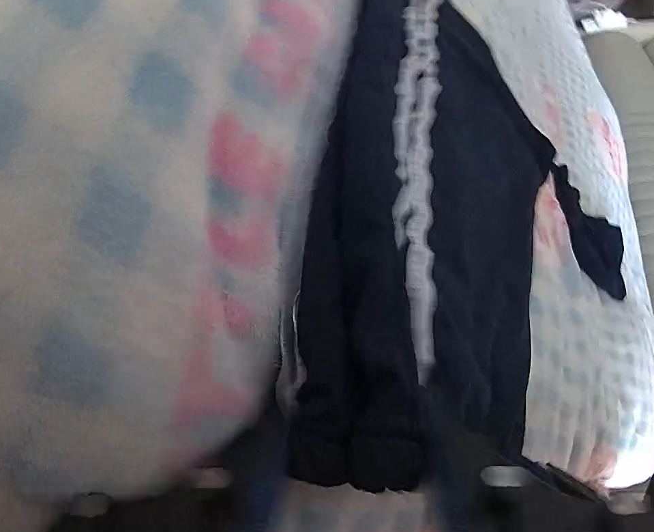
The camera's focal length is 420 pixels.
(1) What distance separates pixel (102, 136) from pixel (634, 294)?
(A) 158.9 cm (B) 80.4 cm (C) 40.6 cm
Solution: B
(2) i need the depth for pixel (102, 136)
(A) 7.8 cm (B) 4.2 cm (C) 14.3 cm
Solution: A
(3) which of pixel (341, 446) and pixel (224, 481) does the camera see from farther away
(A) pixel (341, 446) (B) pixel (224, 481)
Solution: A
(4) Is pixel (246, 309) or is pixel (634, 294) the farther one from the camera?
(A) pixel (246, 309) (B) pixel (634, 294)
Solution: B
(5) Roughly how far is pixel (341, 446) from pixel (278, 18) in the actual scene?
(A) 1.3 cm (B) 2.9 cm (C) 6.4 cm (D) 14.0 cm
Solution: D
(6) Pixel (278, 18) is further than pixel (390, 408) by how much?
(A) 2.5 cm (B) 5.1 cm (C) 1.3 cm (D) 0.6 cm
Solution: A
